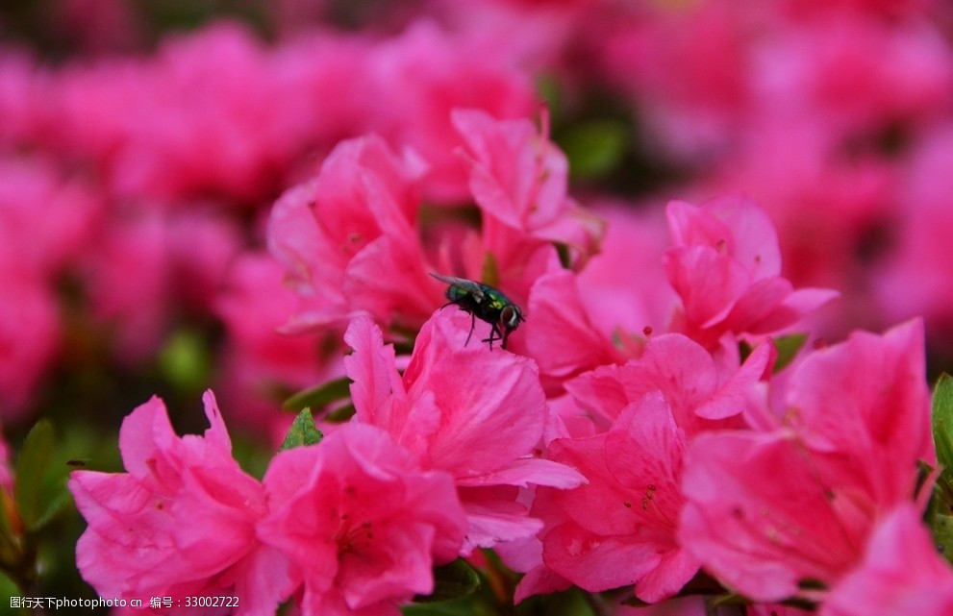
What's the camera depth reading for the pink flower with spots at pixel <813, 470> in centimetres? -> 16.2 centimetres
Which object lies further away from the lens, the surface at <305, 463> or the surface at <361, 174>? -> The surface at <361, 174>
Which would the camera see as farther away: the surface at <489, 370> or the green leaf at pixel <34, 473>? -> The green leaf at pixel <34, 473>
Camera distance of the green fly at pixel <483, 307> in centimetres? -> 18.8 centimetres
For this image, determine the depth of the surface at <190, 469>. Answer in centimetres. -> 16.8 centimetres
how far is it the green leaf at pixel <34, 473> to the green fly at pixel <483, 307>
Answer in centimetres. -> 6.1 centimetres
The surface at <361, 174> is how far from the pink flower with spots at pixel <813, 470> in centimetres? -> 6.4 centimetres
